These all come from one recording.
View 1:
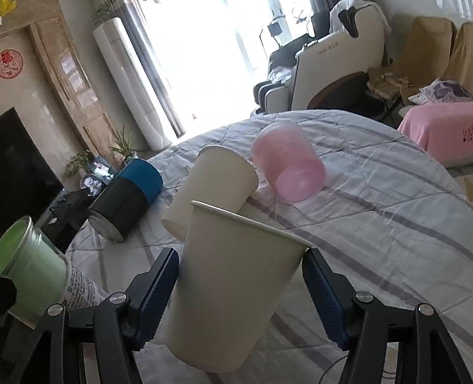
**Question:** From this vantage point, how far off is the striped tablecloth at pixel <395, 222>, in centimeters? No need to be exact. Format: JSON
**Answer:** {"answer_cm": 16}

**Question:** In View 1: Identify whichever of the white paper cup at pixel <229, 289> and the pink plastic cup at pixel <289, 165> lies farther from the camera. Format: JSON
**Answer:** {"answer": "pink plastic cup"}

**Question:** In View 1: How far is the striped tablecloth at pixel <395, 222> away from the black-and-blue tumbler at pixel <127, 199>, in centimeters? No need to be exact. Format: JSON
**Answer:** {"answer_cm": 29}

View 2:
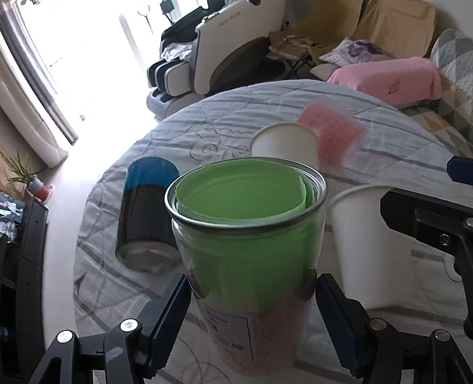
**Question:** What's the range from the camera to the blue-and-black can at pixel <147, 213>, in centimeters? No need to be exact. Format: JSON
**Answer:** {"answer_cm": 20}

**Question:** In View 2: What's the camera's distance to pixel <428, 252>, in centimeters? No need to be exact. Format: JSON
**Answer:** {"answer_cm": 17}

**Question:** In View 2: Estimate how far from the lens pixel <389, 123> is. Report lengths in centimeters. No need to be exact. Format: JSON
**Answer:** {"answer_cm": 28}

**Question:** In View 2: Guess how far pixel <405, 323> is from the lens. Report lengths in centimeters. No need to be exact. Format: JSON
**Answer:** {"answer_cm": 14}

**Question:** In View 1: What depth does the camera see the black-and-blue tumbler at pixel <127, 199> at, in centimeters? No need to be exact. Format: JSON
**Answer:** {"answer_cm": 27}

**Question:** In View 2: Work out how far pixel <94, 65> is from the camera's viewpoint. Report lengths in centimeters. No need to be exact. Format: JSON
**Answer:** {"answer_cm": 223}

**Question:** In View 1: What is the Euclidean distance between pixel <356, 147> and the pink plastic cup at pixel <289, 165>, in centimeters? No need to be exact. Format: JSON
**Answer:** {"answer_cm": 12}

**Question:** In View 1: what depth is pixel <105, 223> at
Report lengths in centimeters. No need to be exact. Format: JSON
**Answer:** {"answer_cm": 25}

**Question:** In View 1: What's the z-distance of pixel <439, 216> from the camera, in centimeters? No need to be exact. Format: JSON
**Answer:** {"answer_cm": 14}

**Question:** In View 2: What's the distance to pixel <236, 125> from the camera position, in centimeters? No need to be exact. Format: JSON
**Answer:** {"answer_cm": 34}

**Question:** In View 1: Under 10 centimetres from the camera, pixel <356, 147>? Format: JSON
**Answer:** {"answer": false}

